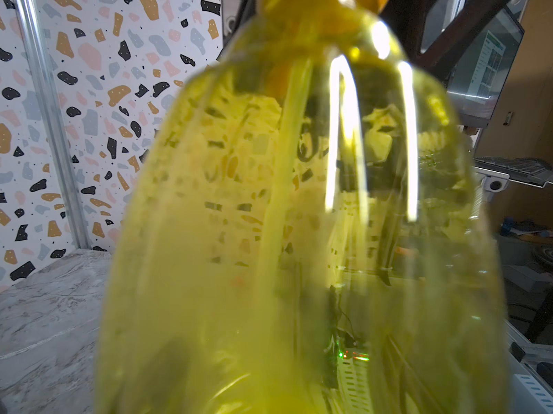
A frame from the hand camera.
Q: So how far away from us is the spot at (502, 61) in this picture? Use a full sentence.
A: The camera is separated from the spot at (502, 61) by 557 millimeters.
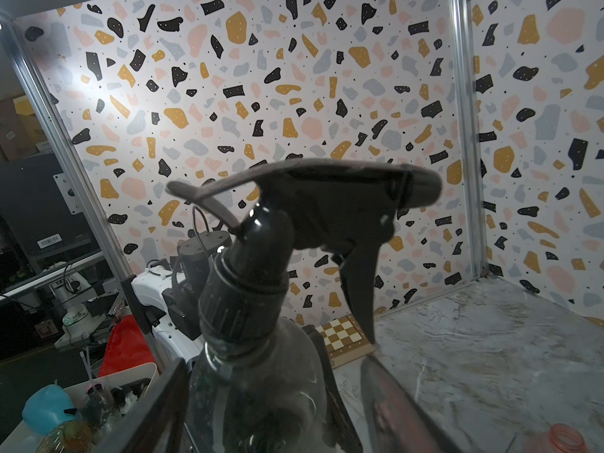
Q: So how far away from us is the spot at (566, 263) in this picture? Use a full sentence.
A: The camera is separated from the spot at (566, 263) by 654 millimeters.
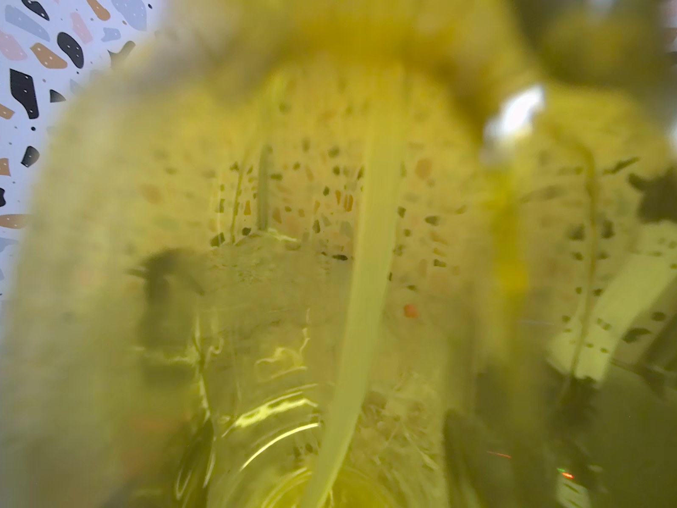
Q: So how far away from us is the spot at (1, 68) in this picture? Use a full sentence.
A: The camera is separated from the spot at (1, 68) by 391 millimeters.
